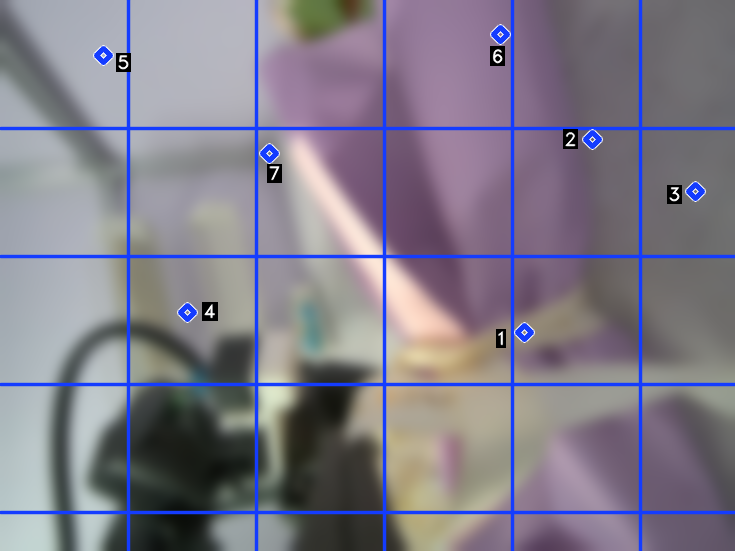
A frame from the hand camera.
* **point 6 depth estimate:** 11 centimeters.
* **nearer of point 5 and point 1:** Point 1.
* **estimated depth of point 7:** 77 centimeters.
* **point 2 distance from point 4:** 73 centimeters.
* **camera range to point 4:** 66 centimeters.
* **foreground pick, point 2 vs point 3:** Point 3.
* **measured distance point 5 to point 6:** 59 centimeters.
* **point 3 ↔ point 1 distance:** 7 centimeters.
